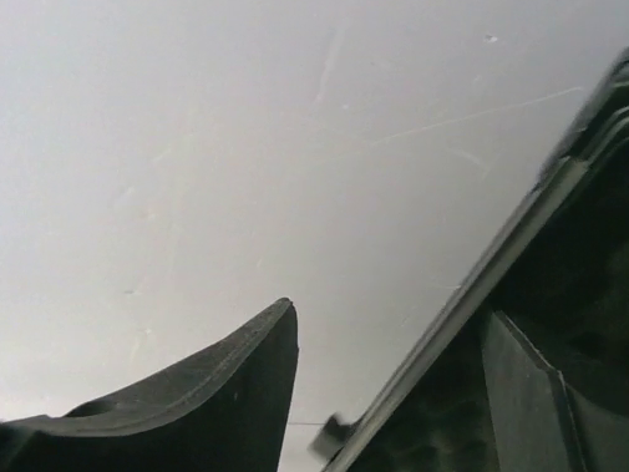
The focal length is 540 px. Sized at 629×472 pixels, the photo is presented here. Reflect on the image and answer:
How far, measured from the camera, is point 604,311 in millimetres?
124

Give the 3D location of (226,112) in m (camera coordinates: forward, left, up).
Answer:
(0.197, 0.030, 0.043)

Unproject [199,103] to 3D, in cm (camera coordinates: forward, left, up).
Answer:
(19.3, 3.8, 4.5)

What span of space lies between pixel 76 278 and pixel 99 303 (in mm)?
24

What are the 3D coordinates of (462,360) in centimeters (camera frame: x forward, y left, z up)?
(15.3, -4.3, -3.6)

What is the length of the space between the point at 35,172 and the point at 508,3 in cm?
18.0

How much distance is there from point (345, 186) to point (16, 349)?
0.228 metres

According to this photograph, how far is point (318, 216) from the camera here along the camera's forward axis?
0.800ft

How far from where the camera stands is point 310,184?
228 millimetres

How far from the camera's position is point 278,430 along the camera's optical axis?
0.122m

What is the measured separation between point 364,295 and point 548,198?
197mm

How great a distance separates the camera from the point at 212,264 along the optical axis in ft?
0.895

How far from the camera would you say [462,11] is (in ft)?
0.538

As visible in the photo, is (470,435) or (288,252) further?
(288,252)

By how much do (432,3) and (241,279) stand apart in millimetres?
171

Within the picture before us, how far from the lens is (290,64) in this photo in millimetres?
181

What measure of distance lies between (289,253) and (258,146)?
0.234 feet

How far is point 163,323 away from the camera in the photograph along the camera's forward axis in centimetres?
31.8

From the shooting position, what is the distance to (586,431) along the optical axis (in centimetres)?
6.4

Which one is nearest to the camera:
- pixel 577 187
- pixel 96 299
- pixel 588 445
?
pixel 588 445

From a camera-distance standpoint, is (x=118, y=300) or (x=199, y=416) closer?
(x=199, y=416)

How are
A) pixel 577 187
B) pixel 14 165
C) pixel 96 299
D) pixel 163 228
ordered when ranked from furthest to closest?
pixel 96 299
pixel 163 228
pixel 14 165
pixel 577 187

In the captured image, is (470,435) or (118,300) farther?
(118,300)
